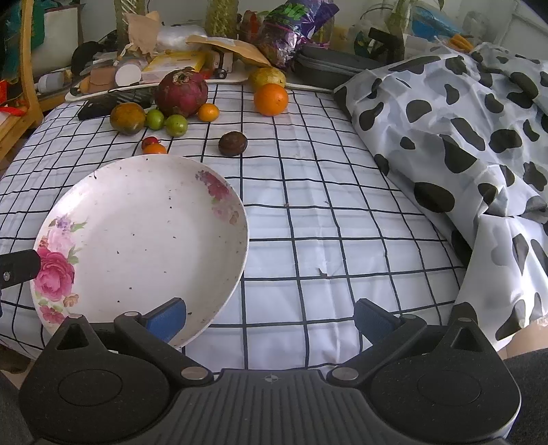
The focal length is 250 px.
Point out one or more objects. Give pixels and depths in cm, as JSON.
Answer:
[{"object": "floral plate", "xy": [136, 233], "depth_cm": 21.4}]

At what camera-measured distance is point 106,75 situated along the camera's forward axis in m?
0.345

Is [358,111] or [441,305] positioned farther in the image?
[358,111]

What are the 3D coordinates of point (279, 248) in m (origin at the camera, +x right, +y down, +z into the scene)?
(0.008, 0.009, 0.230)

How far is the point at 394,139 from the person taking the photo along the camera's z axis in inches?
12.56

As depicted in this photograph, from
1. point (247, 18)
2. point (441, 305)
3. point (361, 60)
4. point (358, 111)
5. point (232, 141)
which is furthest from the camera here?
point (247, 18)

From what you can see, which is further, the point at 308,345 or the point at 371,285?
the point at 371,285

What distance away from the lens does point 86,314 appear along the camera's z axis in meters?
0.163

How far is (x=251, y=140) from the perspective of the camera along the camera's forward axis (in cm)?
32.0

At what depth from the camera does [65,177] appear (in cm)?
25.0

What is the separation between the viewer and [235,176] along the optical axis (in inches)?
10.77

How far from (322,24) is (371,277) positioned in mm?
532

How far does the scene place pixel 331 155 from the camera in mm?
320

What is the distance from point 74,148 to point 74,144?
0.039 feet

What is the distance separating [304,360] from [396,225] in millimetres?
179

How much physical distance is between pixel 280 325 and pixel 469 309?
18.5cm

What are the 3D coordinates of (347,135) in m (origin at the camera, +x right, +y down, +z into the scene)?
(0.116, -0.157, 0.356)

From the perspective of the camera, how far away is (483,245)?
0.197 m
